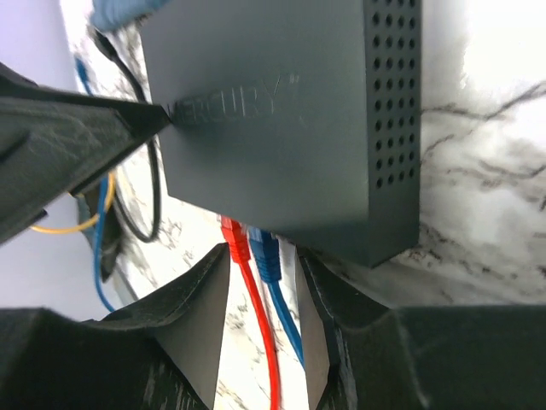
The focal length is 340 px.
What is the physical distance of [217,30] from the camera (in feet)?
0.410

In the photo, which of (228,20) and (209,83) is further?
(209,83)

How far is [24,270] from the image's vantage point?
1.976 feet

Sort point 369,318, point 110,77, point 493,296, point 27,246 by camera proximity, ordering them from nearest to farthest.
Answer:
1. point 369,318
2. point 493,296
3. point 110,77
4. point 27,246

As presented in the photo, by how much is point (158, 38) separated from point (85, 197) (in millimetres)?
385

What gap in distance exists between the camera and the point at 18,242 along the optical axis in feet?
1.906

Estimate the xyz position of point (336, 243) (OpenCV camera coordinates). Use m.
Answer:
(0.018, 0.011, 0.100)

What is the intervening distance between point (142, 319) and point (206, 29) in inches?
4.41

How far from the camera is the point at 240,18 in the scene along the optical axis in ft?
0.369

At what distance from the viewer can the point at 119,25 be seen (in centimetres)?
26.1

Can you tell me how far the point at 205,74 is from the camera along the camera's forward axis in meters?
0.140

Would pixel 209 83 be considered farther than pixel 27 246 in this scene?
No

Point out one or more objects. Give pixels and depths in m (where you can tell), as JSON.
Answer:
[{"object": "red plug", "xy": [235, 240]}, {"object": "blue plug", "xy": [266, 257], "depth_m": 0.154}]

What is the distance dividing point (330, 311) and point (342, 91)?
0.054 meters

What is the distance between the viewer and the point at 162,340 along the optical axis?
0.203 feet

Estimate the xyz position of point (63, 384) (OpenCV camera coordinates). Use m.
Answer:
(-0.025, 0.021, 0.040)

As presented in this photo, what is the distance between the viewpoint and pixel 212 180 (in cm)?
15.7

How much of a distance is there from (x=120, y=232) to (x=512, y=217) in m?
0.517
